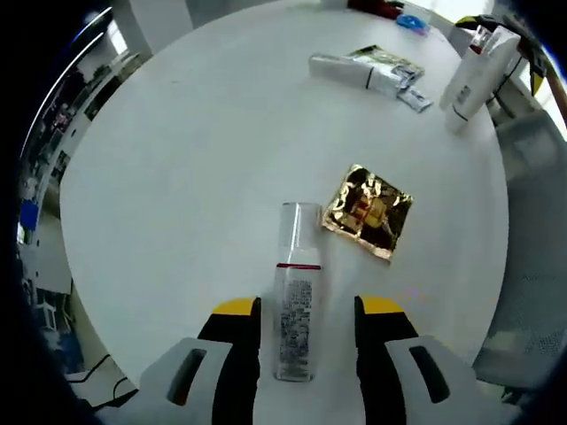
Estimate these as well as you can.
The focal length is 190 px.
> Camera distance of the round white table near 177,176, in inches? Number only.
6.4
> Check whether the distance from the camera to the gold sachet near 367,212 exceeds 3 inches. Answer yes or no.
yes
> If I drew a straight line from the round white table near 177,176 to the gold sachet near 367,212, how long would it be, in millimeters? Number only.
188
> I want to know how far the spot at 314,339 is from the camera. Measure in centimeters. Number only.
10.1
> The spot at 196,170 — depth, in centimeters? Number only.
16.4
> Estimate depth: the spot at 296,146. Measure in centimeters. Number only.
16.7
